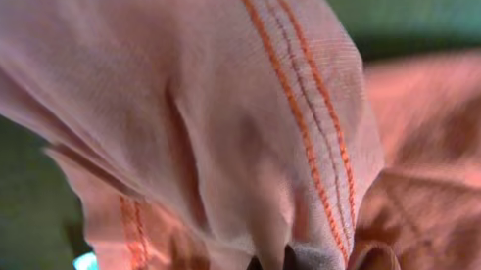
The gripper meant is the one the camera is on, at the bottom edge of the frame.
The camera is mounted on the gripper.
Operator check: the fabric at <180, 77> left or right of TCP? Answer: My answer: left.
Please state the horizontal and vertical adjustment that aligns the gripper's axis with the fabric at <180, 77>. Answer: Move 3.2 cm to the left and 4.8 cm up.
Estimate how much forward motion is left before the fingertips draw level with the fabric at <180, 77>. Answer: Still 3.5 cm.
